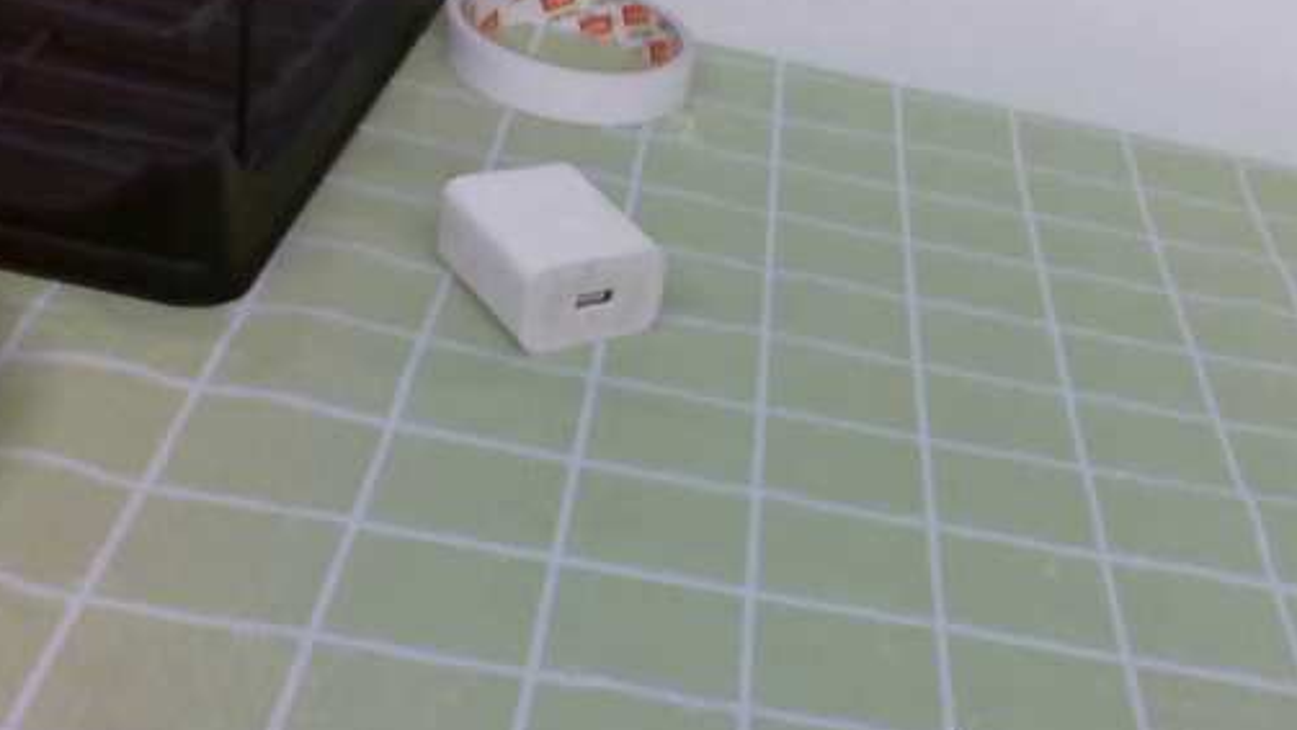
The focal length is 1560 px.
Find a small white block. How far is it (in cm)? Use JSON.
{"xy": [535, 241], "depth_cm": 43.9}
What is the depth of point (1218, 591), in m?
0.435
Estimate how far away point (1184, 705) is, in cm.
39.5
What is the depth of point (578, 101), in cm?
55.6
